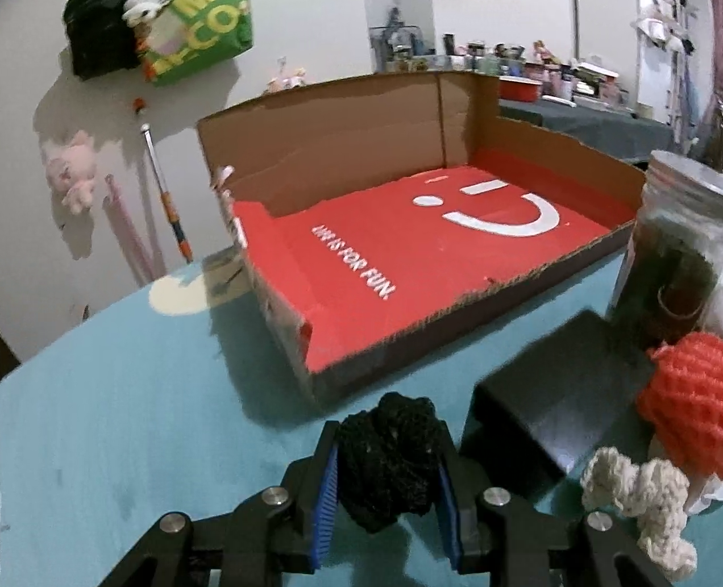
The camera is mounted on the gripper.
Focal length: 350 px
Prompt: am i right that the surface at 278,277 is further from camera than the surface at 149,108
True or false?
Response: false

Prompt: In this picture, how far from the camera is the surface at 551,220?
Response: roughly 30.7 centimeters

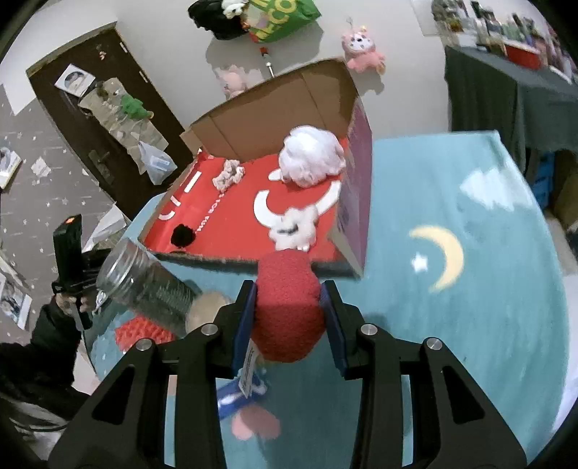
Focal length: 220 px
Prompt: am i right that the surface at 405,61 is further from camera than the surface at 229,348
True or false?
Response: true

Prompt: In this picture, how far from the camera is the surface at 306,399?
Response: roughly 13.2 centimeters

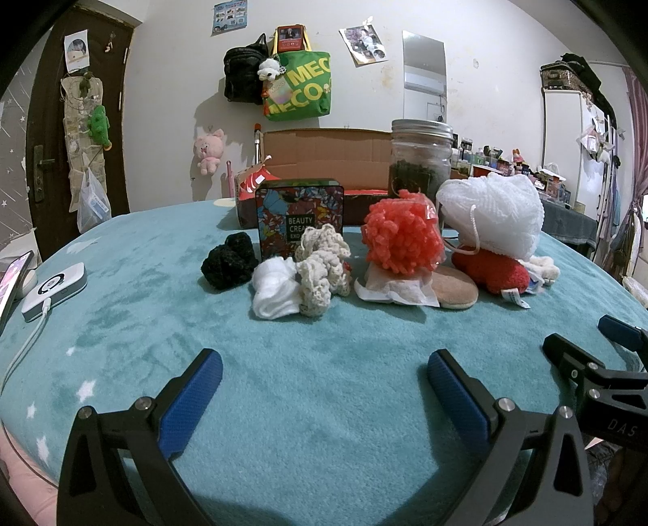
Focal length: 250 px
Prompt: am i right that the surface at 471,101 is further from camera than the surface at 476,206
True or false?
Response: true

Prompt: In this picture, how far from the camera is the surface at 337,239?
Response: roughly 15.5 centimeters

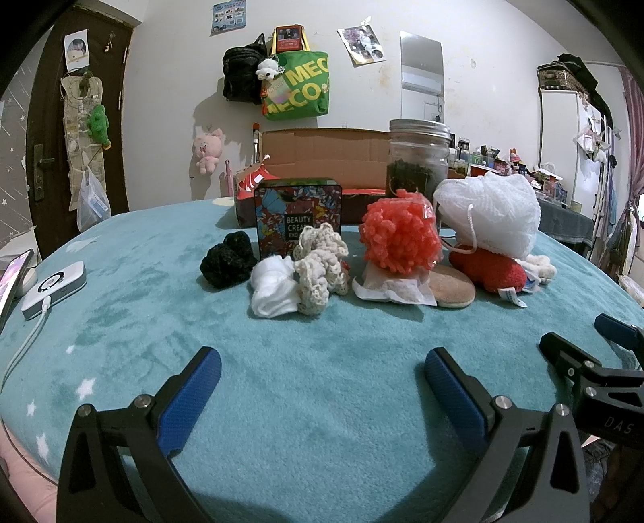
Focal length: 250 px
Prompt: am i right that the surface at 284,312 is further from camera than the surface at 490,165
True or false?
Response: false

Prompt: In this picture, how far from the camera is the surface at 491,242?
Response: roughly 14.9 centimeters

